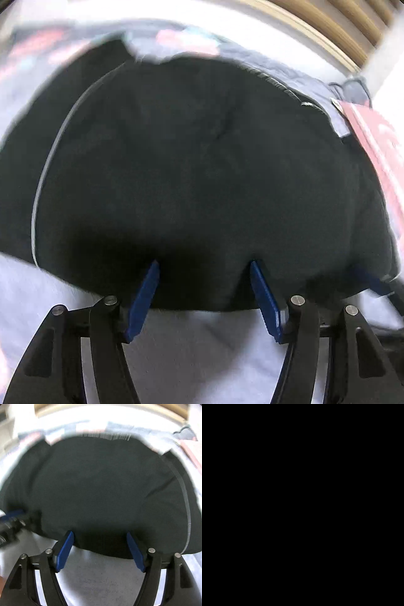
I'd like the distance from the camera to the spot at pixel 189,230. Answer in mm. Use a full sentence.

The distance between the lens and the spot at pixel 189,230 is 125 millimetres.

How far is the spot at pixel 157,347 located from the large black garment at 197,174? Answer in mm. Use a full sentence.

The distance separating the spot at pixel 157,347 and the large black garment at 197,174 is roughly 125 millimetres.

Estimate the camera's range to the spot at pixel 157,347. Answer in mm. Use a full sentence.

The spot at pixel 157,347 lies at roughly 95 millimetres from the camera.

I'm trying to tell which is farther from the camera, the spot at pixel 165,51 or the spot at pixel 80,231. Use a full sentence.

As for the spot at pixel 165,51 and the spot at pixel 80,231, the farther away is the spot at pixel 165,51.

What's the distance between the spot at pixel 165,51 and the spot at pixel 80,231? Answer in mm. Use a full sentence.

Measured in 3D, the distance from the spot at pixel 165,51 to the spot at pixel 80,231 is 516 millimetres.

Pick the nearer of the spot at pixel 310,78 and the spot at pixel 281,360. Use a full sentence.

Of the spot at pixel 310,78 and the spot at pixel 281,360, the shallower in depth is the spot at pixel 281,360.

